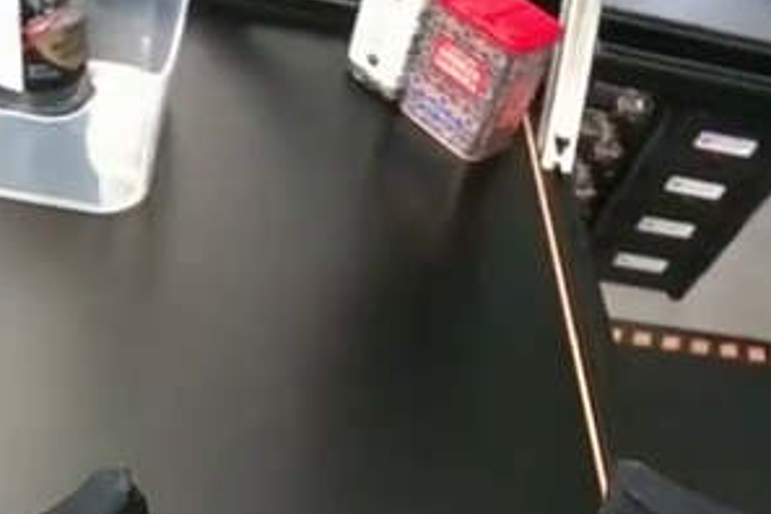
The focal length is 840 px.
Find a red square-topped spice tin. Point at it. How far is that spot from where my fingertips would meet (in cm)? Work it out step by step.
Where the fingertips would meet: pixel (371, 510), depth ≈ 11.0 cm
Red square-topped spice tin: pixel (489, 35), depth ≈ 47.4 cm
Forward = object depth - fingertip depth = 47.4 - 11.0 = 36.4 cm
Right of the fingertips ≈ 10.1 cm
Down from the fingertips ≈ -20.5 cm
Total distance = √(forward² + right² + down²) = √(36.4² + 10.1² + (-20.5)²) = 43.0 cm
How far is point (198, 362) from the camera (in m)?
0.388
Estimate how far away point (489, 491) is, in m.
0.375
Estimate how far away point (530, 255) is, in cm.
48.3
